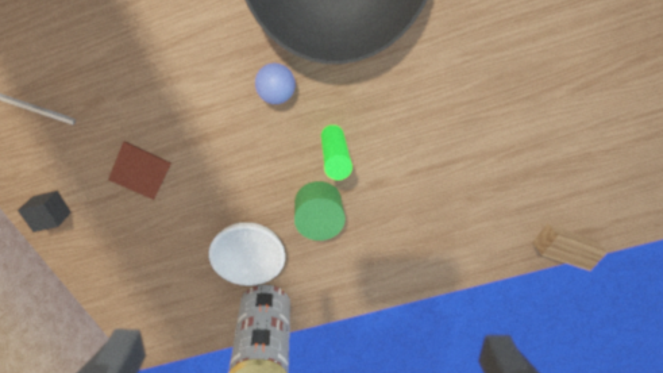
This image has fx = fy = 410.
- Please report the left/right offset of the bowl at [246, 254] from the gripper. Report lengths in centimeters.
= left: 8.9
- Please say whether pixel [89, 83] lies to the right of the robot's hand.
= No.
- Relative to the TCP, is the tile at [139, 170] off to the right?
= No.
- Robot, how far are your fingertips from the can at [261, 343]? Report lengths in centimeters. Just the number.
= 38.8
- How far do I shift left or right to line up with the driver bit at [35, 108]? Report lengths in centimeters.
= left: 27.9
